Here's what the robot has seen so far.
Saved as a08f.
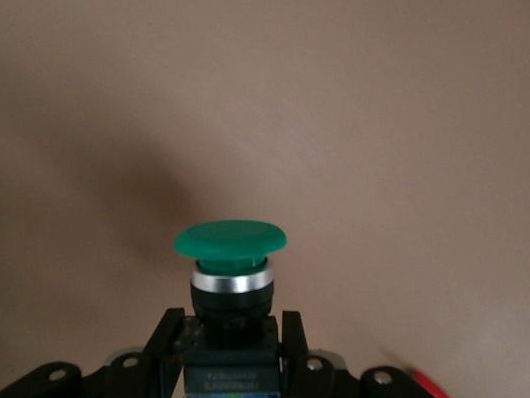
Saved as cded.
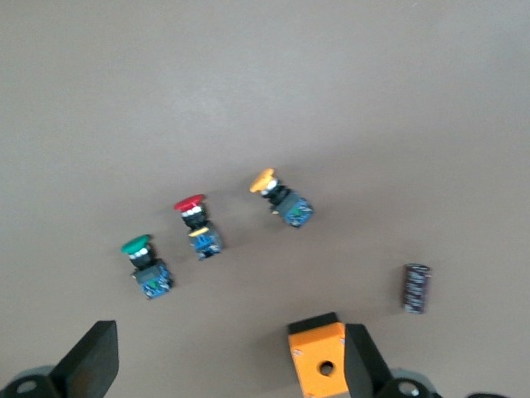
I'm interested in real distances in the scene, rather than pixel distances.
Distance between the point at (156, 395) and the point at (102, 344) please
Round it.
about 20 inches
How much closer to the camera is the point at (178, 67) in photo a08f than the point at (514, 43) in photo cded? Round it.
8 inches
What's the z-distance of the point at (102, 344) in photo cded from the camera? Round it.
about 5 inches
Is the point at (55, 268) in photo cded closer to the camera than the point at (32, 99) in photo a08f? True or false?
false
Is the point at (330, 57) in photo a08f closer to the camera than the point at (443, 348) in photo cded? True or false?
true
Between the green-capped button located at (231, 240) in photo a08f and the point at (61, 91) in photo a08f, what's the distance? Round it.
about 9 inches
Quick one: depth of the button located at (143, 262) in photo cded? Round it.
about 20 inches
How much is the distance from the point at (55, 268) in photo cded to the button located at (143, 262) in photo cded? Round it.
about 5 inches
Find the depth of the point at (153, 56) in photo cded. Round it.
about 19 inches
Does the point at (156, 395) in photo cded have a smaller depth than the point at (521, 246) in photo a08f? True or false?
false
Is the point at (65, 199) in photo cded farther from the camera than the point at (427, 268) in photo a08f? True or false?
true
